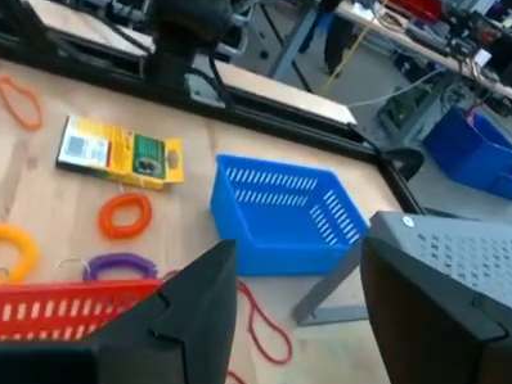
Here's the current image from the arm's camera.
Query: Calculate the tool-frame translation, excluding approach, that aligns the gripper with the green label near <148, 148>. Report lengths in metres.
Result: Left: 0.126 metres, down: 0.063 metres.
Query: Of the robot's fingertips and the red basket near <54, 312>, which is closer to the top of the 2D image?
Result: The robot's fingertips.
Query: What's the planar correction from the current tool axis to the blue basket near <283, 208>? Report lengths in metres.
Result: Right: 0.018 metres, down: 0.139 metres.
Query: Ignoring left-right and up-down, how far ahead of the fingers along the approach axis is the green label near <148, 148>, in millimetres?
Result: 326 millimetres.
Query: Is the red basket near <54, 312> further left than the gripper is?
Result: Yes.
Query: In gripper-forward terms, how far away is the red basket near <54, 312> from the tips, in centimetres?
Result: 10.5 centimetres.
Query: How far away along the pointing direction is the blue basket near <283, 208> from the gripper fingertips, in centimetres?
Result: 34.2 centimetres.
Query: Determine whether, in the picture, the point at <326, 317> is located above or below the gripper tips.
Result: Below.
